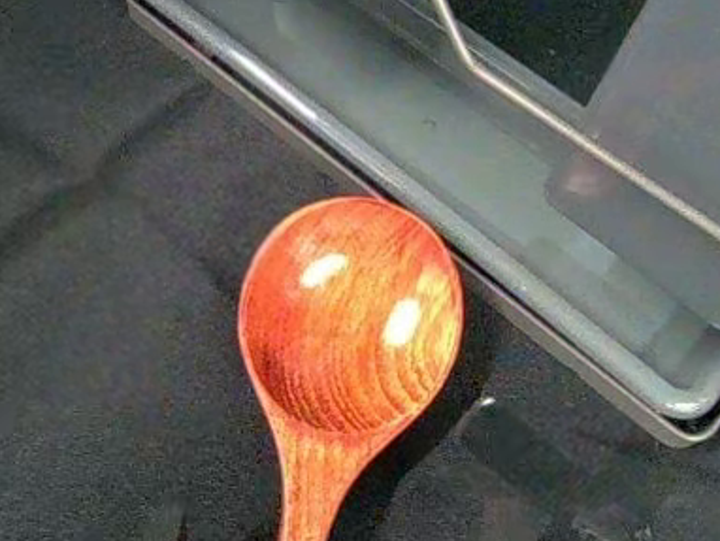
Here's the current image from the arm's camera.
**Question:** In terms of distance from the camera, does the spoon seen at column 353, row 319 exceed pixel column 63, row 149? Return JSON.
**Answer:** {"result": false}

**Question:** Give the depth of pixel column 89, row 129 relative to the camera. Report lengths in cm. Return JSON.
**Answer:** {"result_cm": 24.8}

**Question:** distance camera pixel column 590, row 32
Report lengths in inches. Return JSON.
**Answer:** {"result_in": 11.5}

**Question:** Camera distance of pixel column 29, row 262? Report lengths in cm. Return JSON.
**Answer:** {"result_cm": 22.3}

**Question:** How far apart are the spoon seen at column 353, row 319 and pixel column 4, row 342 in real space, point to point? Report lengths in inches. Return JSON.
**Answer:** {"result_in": 4.1}

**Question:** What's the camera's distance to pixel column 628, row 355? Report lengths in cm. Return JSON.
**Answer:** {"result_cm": 21.7}

